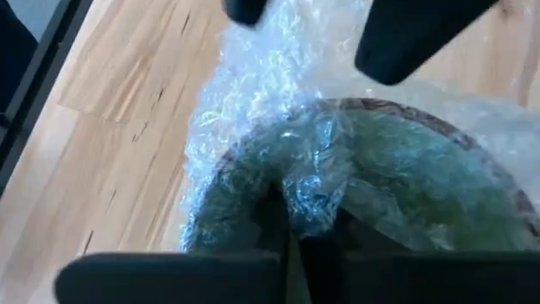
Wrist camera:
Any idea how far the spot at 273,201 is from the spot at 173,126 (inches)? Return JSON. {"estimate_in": 3.9}
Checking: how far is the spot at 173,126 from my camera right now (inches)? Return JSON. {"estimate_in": 6.5}
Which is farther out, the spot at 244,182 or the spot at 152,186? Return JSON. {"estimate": "spot at 152,186"}
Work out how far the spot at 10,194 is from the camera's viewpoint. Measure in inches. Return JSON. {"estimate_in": 5.8}
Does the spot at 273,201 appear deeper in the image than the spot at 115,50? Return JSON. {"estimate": false}
